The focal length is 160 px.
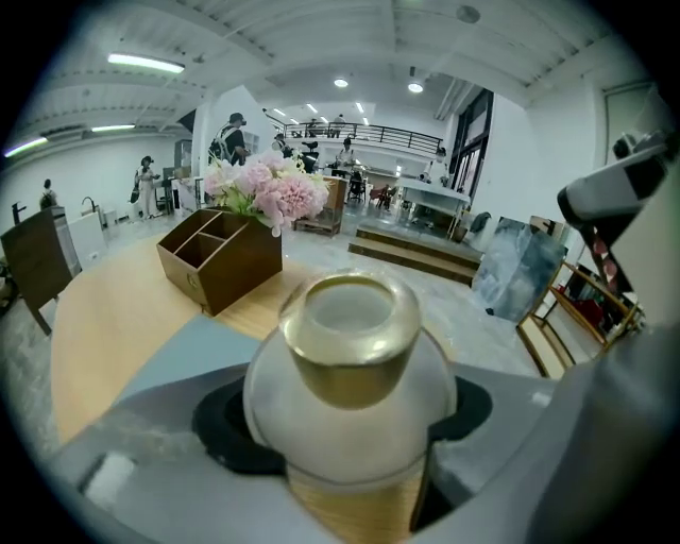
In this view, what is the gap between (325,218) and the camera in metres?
2.123

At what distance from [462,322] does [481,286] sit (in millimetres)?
581

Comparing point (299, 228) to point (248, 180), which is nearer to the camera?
point (248, 180)

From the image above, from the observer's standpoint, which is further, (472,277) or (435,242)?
(435,242)

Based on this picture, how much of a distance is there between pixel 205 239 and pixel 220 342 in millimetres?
155

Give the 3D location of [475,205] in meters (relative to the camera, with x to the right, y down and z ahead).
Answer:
(2.368, -1.264, 2.280)

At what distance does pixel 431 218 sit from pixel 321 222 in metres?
2.298

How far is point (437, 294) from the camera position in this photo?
48.24 inches

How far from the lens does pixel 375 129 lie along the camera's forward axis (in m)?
4.404

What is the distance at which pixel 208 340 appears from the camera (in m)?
0.142

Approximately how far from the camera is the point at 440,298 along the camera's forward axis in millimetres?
1185

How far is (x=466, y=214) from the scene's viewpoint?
2280 mm

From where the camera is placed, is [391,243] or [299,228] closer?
[391,243]

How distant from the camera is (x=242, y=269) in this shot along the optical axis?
0.682 feet

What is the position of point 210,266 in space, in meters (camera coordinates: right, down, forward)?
(-0.157, -0.011, 0.158)

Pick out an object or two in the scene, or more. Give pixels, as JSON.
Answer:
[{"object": "container", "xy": [352, 394]}]

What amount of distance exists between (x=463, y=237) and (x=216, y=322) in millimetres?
2762

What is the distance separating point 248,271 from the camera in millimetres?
219
